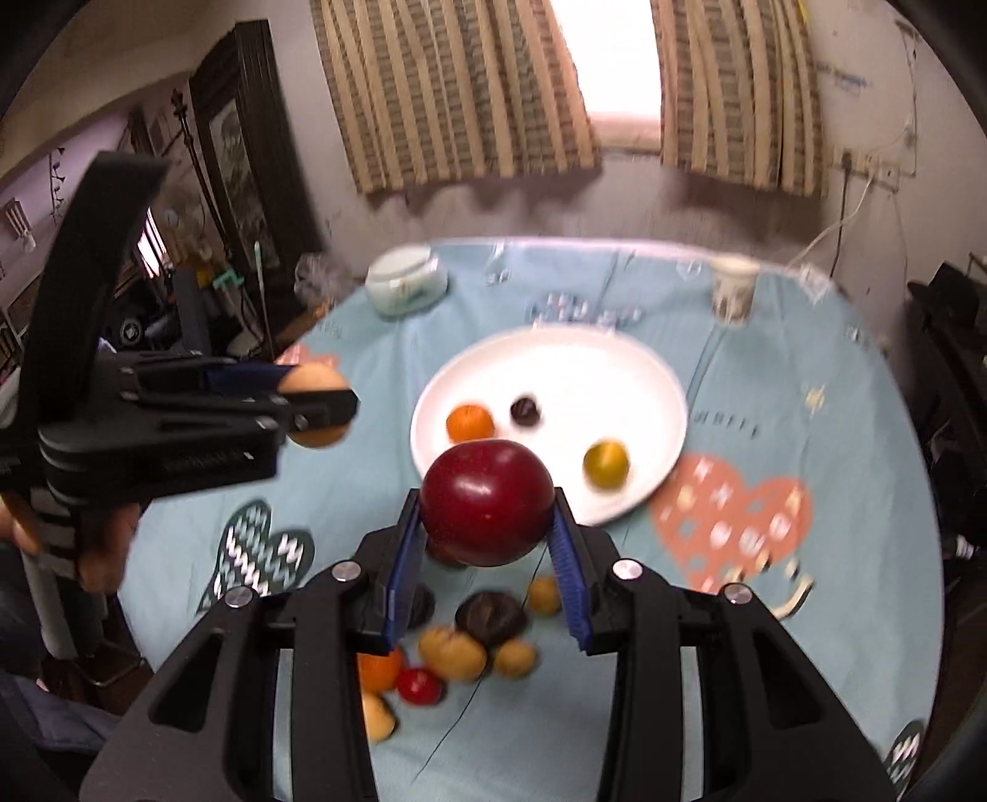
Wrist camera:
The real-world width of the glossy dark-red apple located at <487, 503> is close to 3.8 cm.
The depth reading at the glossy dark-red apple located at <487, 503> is 9.6 cm.
